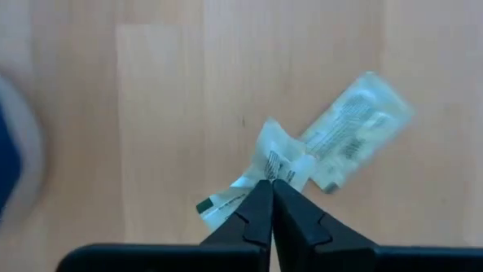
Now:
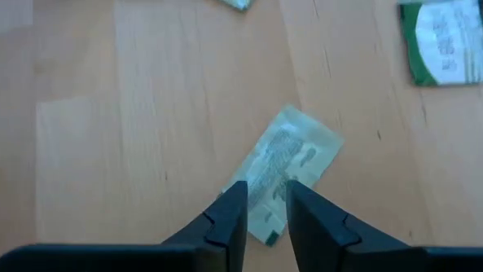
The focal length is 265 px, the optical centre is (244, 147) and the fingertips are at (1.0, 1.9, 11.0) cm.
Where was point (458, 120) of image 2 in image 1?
out of view
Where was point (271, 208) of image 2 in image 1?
[336, 162]
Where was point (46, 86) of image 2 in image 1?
[126, 7]
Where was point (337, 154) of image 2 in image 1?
[404, 125]
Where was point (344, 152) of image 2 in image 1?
[411, 125]
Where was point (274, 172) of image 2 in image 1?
[344, 132]
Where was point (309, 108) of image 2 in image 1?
[387, 76]
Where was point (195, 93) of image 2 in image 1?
[279, 44]
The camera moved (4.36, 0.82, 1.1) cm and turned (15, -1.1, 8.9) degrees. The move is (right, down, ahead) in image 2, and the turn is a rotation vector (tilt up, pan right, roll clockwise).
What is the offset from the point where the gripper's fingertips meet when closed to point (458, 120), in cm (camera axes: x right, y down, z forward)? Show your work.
In image 1: out of view, so can't triangulate
Depth ≈ 12.6 cm
Right of the camera = (x − centre x) × depth ÷ focal length = (458 − 244) × 12.6 ÷ 265 = 10.2 cm
Down from the camera = (y − centre y) × depth ÷ focal length = (120 − 147) × 12.6 ÷ 265 = -1.3 cm
Offset = (right, down, depth) − fingertips = (10.2, -1.3, 12.6) − (1.0, 1.9, 11.0) = (9.2, -3.2, 1.6) cm
Is that point where the fingertips would close? no
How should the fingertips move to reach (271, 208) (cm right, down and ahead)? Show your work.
In image 1: (336, 162)
Lens distortion: small
With the camera's turn undone = (336, 162) rotated by (-15, 1.1, -8.9) degrees = (353, 218)
Disparity in x = 353 − 271 = 82 px
Pixels from centre = 353 − 244 = 109 px
Depth = (focal length × move right − pixels from centre × move ahead) ÷ disparity = (265 × 4.36 − 109 × 1.1) ÷ 82 = (1155.4 − 119.9) ÷ 82 = 1035.5 ÷ 82 = 12.6 cm
Right of the camera = (x − centre x) × depth ÷ focal length = (271 − 244) × 12.6 ÷ 265 = 1.3 cm
Down from the camera = (y − centre y) × depth ÷ focal length = (208 − 147) × 12.6 ÷ 265 = 2.9 cm
Offset = (right, down, depth) − fingertips = (1.3, 2.9, 12.6) − (1.0, 1.9, 11.0) = (0.3, 1.0, 1.6) cm
Is that point where the fingertips would close? maybe
